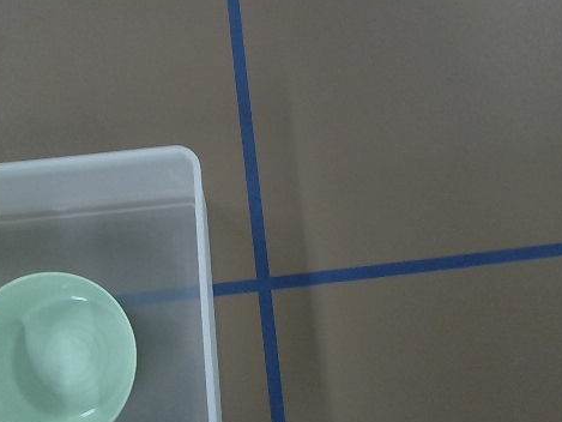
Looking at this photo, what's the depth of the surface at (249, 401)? The camera's distance to the surface at (249, 401) comes out to 0.396 m.
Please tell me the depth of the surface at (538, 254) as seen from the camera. The surface at (538, 254) has a depth from the camera of 0.412 m.
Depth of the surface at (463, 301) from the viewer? The depth at the surface at (463, 301) is 0.407 m.
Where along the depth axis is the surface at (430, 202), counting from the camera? In this image, the depth of the surface at (430, 202) is roughly 0.418 m.
